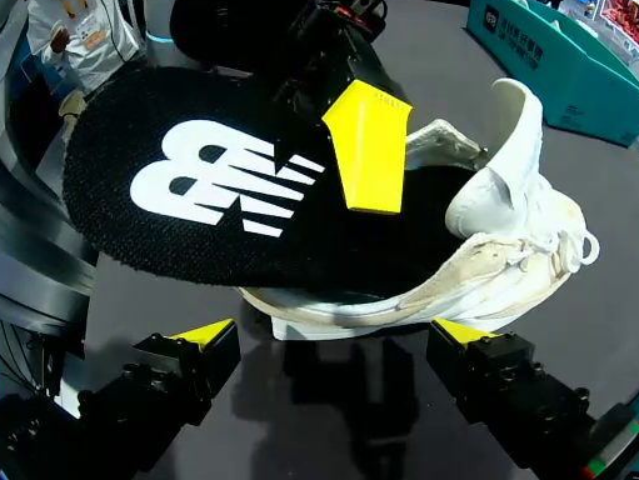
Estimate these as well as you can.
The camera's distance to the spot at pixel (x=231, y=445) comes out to 15.9 centimeters.
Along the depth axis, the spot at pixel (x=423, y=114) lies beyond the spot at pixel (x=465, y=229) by 18.5 centimeters.
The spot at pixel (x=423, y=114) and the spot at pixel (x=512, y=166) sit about 24.9 centimeters from each other.
